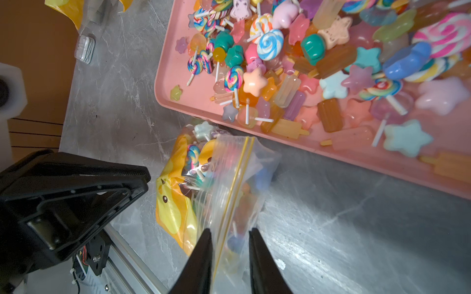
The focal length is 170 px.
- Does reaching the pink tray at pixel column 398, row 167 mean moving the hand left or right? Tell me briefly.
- Confirmed: right.
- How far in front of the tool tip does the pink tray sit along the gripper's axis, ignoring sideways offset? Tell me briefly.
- 3.8 centimetres or so.
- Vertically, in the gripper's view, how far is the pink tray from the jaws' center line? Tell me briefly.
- Looks like 1.9 centimetres up.
